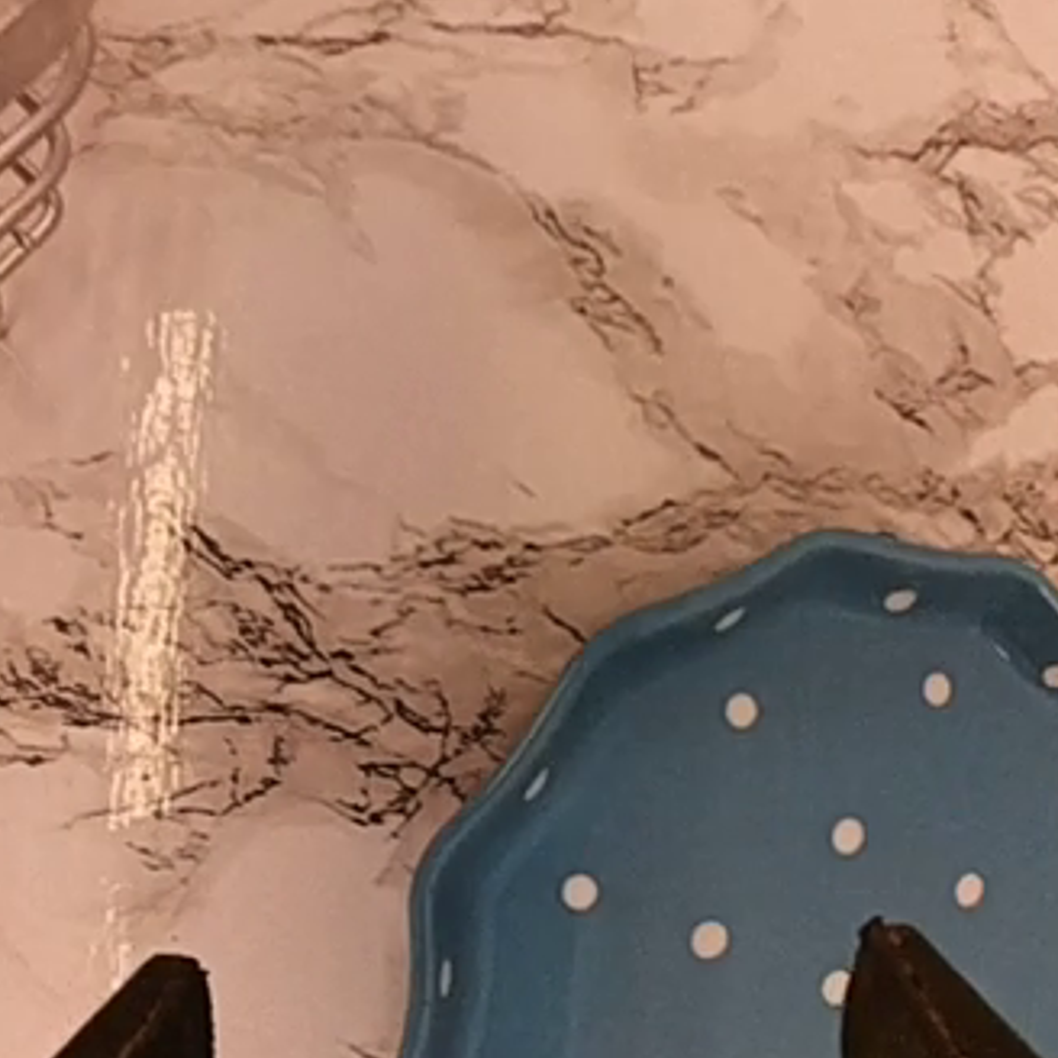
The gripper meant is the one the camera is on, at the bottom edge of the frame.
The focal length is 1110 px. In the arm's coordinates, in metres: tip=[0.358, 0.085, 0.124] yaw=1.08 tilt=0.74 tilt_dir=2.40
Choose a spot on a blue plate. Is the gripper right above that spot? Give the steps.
Blue plate: pixel (859, 730)
Where the gripper would land: (379, 868)
Offset right in the image ≈ 0.099 m
Offset up in the image ≈ 0.025 m
Image right, in the arm's axes = (cos(yaw), sin(yaw)) = (cos(1.08), sin(1.08)) = (0.471, 0.882)
Image up, in the arm's axes = (-sin(yaw), cos(yaw)) = (-0.882, 0.471)
Move = offset right × image right + offset up × image up = 0.099 × (0.471, 0.882) + 0.025 × (-0.882, 0.471) = (0.025, 0.099) m
Goal = tip + move = (0.358, 0.085) + (0.025, 0.099) = (0.383, 0.184) m
Distance to move = √(0.025² + 0.099²) = 0.102 m
Lined up (within 0.02 m)? 0.102 ≥ 0.02, so no
